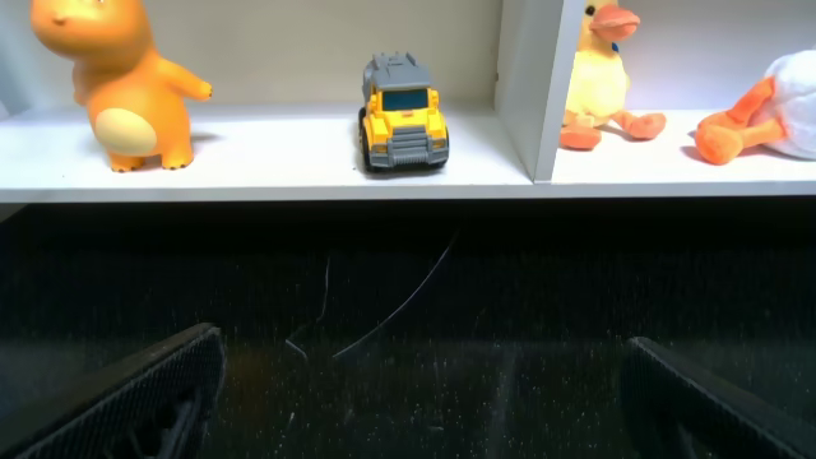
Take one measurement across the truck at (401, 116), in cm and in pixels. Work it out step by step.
Real size ≈ 8.6 cm
Edges: (398, 52), (405, 166)
Size in pixels = √((405 − 398)² + (166 − 52)²) = 114 px
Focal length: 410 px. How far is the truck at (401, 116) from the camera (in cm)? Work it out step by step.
Distance from the camera = focal length × real size ÷ size in pixels = 410 × 8.6 ÷ 114 = 30.9 cm
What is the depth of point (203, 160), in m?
0.34
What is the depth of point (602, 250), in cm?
37.7
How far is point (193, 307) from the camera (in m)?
0.33
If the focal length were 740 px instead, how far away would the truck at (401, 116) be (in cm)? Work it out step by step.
Distance from the camera = focal length × real size ÷ size in pixels = 740 × 8.6 ÷ 114 = 55.8 cm
